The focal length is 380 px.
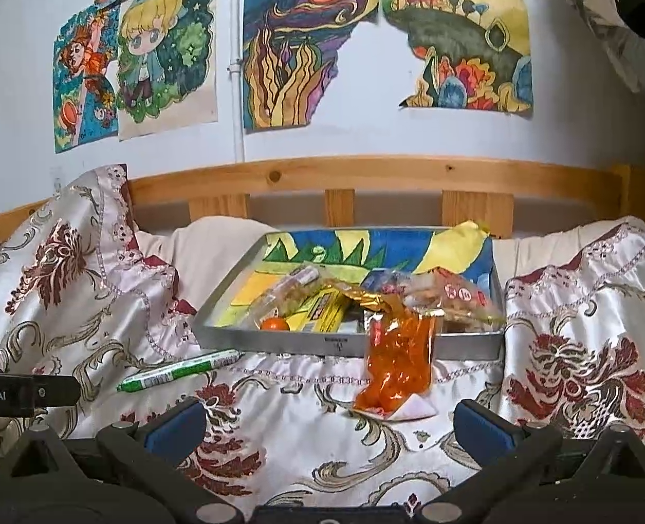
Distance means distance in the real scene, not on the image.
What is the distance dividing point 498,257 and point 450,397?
0.871 feet

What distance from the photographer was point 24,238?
0.46 meters

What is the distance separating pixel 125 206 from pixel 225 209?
19.7 cm

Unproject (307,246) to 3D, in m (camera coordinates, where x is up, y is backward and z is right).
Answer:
(0.025, -0.612, -0.024)

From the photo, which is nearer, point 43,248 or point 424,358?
point 424,358

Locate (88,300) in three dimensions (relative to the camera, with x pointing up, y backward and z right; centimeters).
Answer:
(-4.6, -47.5, -33.6)

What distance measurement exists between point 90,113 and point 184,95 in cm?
28.1

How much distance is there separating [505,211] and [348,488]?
0.50 metres

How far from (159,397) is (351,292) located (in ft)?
0.75

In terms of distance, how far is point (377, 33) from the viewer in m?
0.59

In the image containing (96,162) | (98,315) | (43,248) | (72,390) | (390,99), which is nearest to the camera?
(72,390)

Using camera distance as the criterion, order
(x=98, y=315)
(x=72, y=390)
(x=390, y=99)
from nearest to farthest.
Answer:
(x=72, y=390) → (x=98, y=315) → (x=390, y=99)

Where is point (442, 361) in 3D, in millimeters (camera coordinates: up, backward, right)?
(-96, -354, 118)

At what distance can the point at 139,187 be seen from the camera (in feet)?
2.31

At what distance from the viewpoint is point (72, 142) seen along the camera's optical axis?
2.567 feet

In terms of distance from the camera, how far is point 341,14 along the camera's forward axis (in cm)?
59.1

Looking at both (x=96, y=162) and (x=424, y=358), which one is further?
(x=96, y=162)

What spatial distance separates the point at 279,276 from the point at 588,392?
17.25 inches

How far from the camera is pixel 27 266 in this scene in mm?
428

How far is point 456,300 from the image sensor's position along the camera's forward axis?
0.36 m

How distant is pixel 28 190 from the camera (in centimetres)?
86.3

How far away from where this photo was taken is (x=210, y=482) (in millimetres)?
237

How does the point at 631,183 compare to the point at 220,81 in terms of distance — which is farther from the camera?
the point at 220,81
